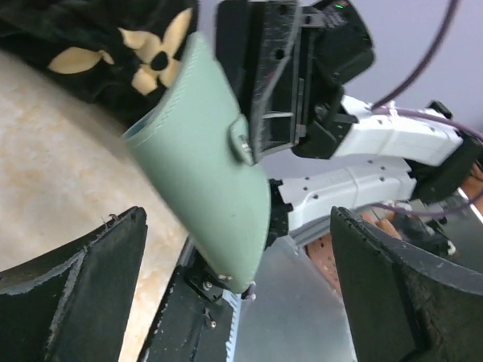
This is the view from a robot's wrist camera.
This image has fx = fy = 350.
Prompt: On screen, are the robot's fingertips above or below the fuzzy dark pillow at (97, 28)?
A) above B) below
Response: B

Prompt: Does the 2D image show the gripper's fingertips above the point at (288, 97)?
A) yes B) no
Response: B

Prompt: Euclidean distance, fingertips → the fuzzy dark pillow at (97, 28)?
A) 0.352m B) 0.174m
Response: A

